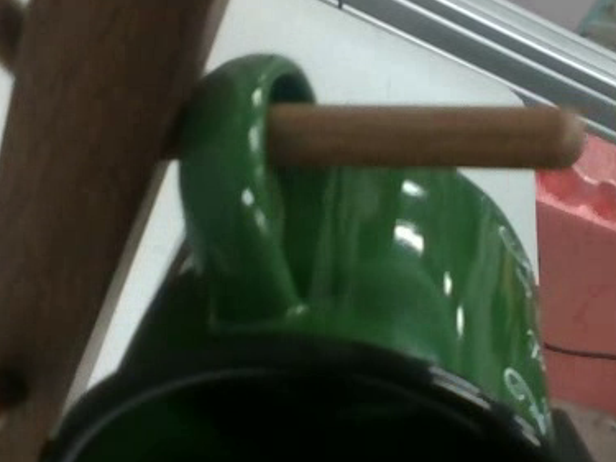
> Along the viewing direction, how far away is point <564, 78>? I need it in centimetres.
About 94.6 centimetres.
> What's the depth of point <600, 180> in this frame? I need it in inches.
The depth is 44.5 inches.
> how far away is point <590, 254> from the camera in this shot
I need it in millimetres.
It's 1175 millimetres away.
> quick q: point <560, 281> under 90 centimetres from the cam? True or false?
false
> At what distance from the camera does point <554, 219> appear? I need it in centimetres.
Approximately 114.2 centimetres.
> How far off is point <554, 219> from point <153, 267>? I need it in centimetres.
About 73.5 centimetres.
